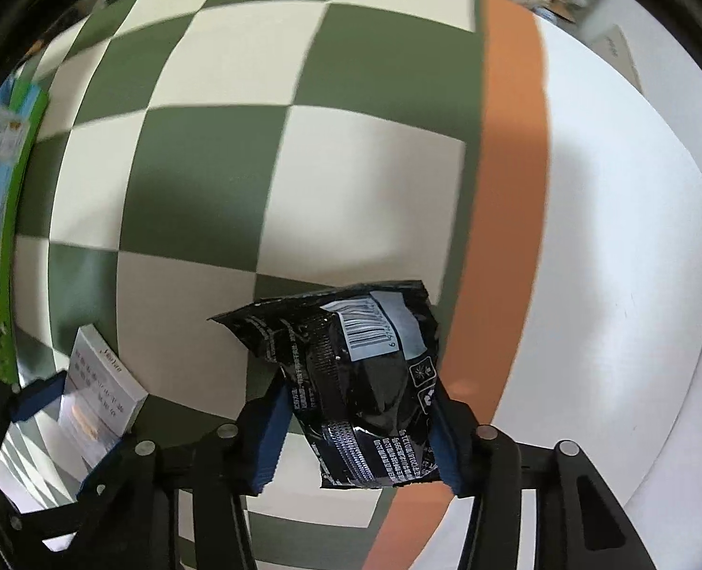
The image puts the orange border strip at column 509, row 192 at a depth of 5.5 inches.
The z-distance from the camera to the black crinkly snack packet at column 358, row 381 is 4.1 inches.
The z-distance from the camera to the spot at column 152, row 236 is 5.4 inches.
